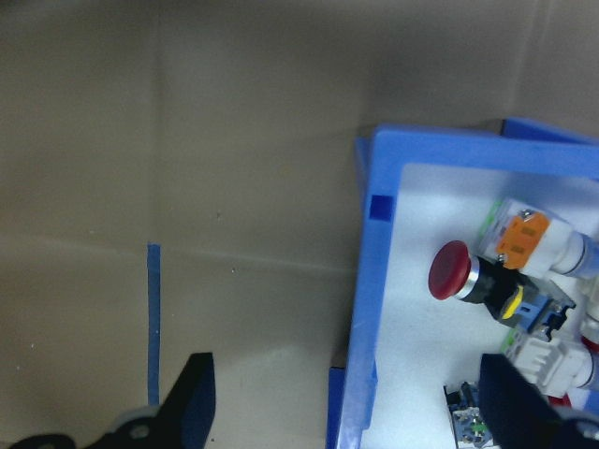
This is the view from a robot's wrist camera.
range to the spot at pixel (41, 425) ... 38.1 cm
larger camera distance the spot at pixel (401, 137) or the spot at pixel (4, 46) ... The spot at pixel (4, 46)
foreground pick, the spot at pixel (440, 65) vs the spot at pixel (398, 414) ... The spot at pixel (440, 65)
